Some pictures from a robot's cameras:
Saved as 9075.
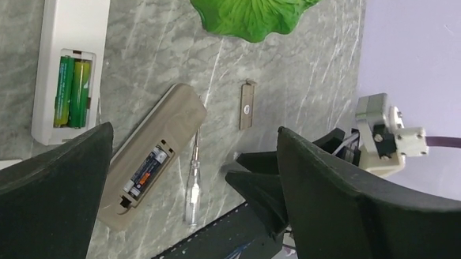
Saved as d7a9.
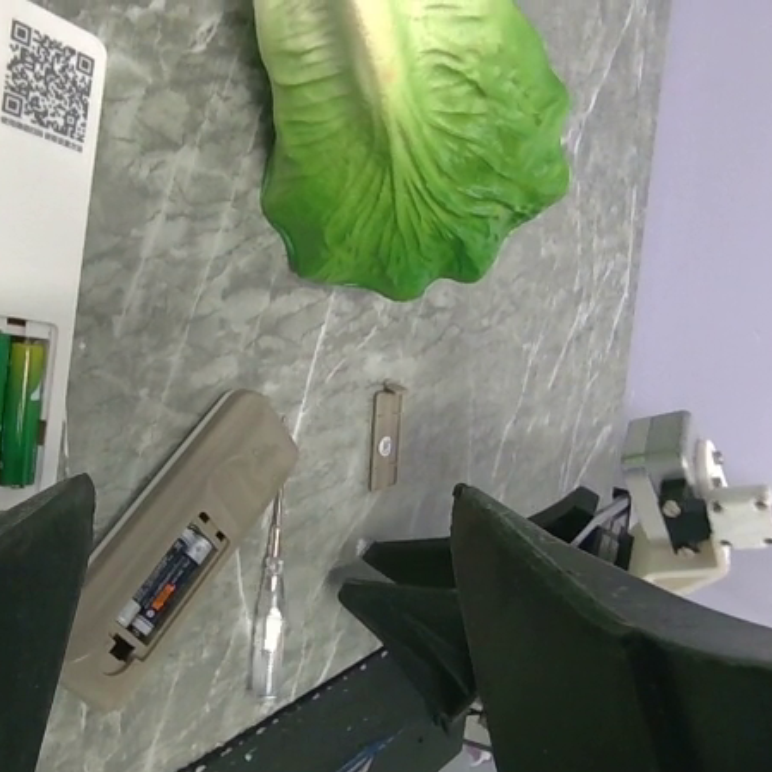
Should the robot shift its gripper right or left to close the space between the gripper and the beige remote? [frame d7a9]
left
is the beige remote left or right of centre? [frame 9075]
left
